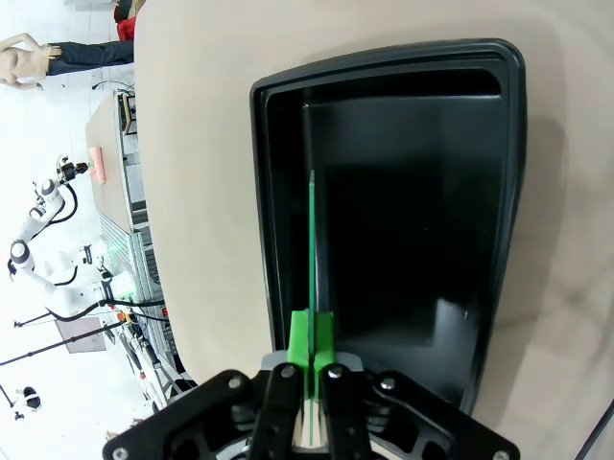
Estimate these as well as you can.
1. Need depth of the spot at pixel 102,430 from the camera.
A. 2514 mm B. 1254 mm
A.
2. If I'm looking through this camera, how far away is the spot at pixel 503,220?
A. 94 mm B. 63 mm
A.
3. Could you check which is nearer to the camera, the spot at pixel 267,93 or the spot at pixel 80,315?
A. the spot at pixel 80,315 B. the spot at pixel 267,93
B.
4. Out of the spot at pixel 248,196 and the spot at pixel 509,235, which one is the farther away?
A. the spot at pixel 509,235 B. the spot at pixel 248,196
B.
